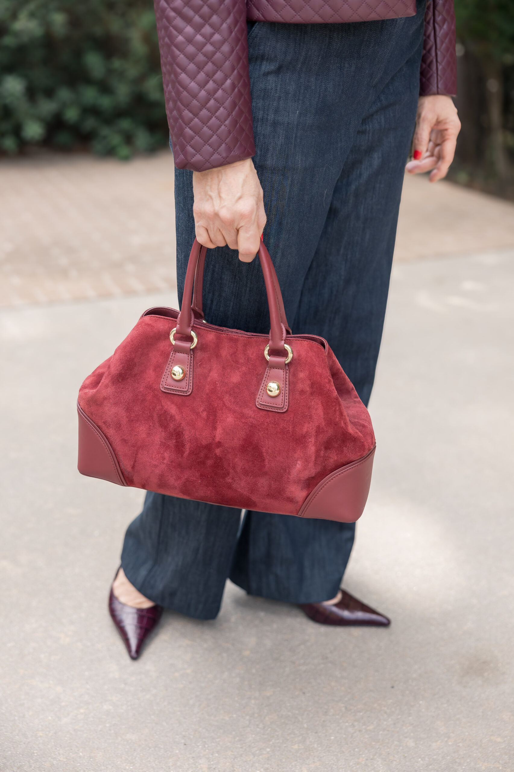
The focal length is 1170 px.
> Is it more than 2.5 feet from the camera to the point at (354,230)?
Yep.
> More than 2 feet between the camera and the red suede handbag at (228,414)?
Yep.
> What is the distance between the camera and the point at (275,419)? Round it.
Around 4 feet.
